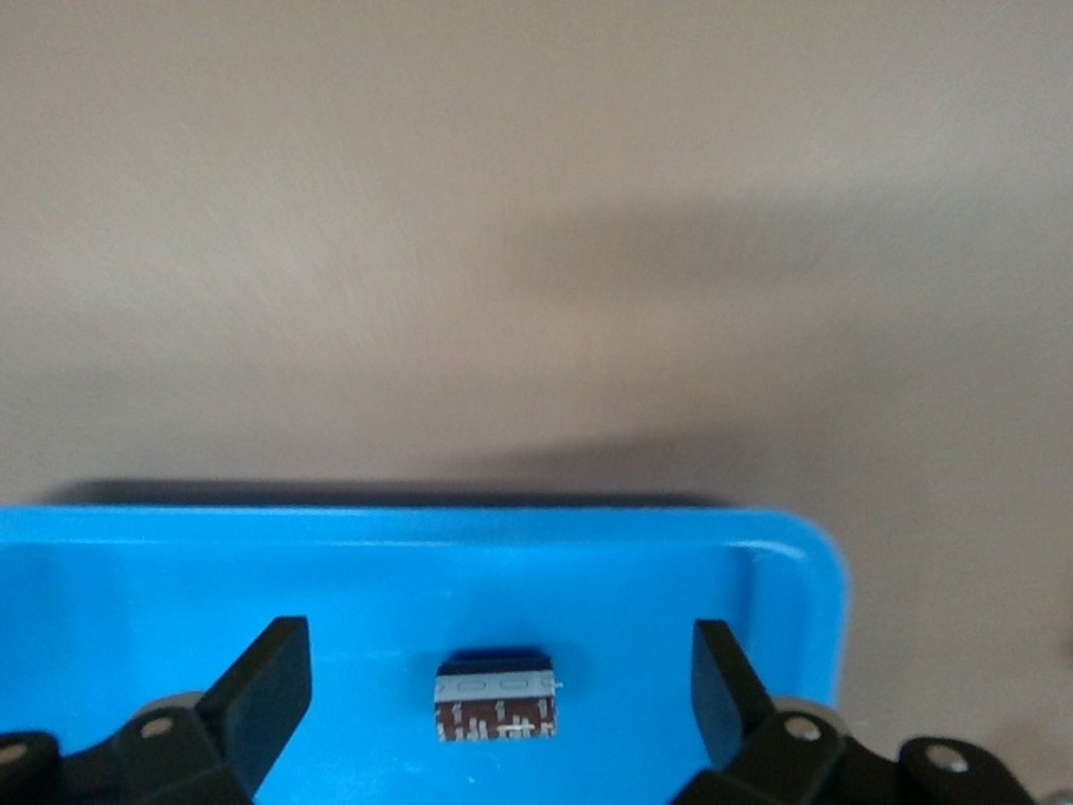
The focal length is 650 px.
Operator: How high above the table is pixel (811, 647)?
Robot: about 1.1in
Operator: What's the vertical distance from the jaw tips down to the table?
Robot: about 3.8in
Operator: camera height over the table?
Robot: about 9.6in
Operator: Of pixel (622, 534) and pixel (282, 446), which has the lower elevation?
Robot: pixel (282, 446)
